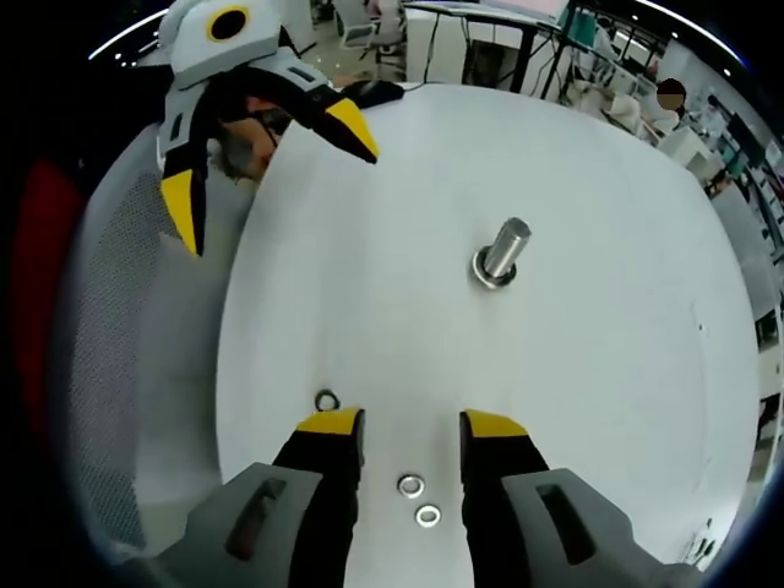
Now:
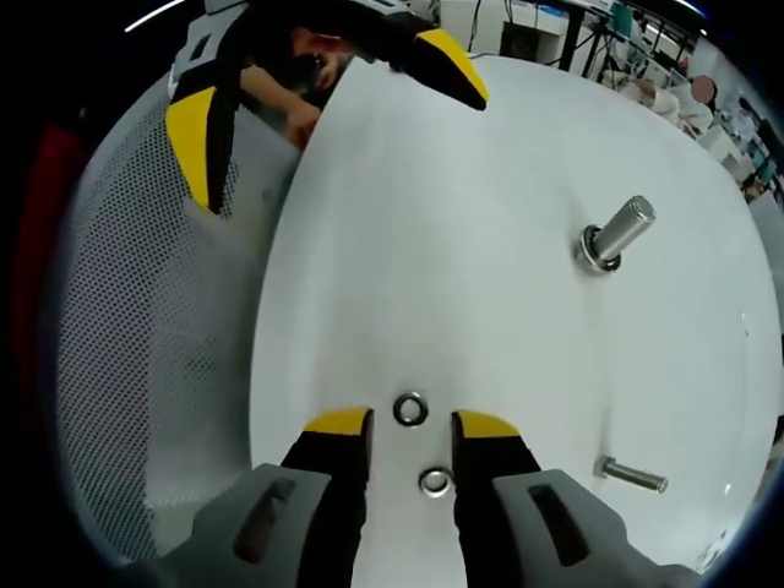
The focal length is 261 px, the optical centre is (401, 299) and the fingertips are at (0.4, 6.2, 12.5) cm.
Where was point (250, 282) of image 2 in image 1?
[218, 307]
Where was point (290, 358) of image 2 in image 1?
[252, 373]
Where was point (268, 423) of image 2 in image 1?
[238, 430]
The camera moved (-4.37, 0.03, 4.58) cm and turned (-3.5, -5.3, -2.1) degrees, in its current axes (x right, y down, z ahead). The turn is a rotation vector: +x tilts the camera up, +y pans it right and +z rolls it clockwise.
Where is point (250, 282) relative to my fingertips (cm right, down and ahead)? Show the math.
Match in image 1: (218, 307)
Lens distortion: too large to triangulate
Depth: about 17.9 cm
Right of the camera: about -11.7 cm
Down from the camera: about -1.3 cm
From the fingertips = (right, down, depth) - fingertips = (-11.7, -1.3, 17.9) - (0.4, 6.2, 12.5) = (-12.1, -7.5, 5.4) cm
Between the fingers? no
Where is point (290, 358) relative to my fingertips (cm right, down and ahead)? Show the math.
Match in image 1: (252, 373)
Lens distortion: too large to triangulate
Depth: about 14.9 cm
Right of the camera: about -6.8 cm
Down from the camera: about 3.7 cm
From the fingertips = (right, down, depth) - fingertips = (-6.8, 3.7, 14.9) - (0.4, 6.2, 12.5) = (-7.2, -2.5, 2.4) cm
Between the fingers? no
